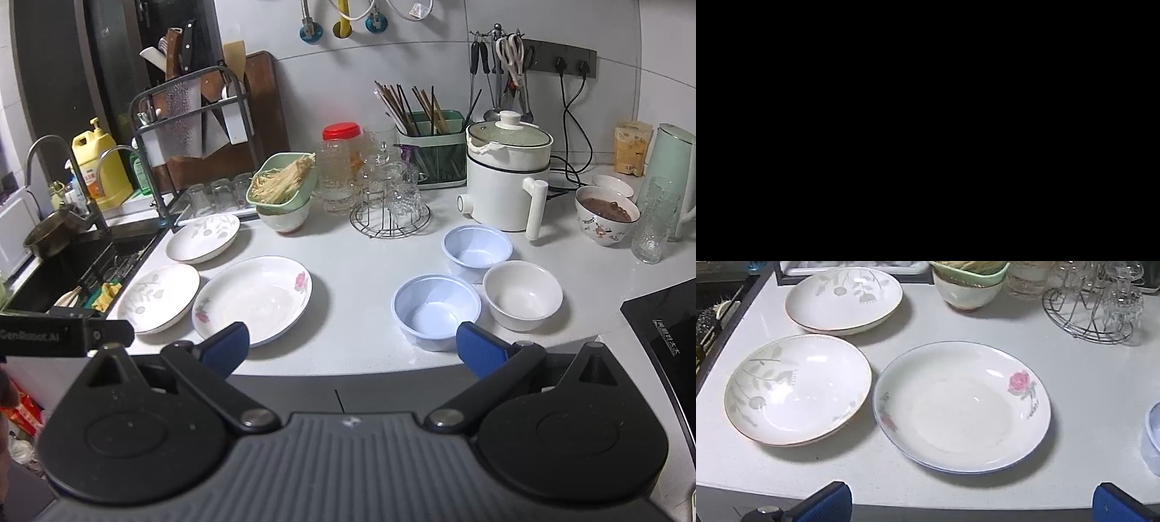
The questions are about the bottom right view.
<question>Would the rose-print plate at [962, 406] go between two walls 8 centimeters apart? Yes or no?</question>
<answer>no</answer>
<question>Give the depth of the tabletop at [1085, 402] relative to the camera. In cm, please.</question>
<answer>Somewhere near 51 centimeters.</answer>
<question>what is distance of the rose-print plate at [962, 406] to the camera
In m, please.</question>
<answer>Its depth is about 0.47 meters.</answer>
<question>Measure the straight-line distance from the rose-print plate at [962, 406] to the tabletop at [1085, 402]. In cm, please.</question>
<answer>Best guess: 16 centimeters.</answer>
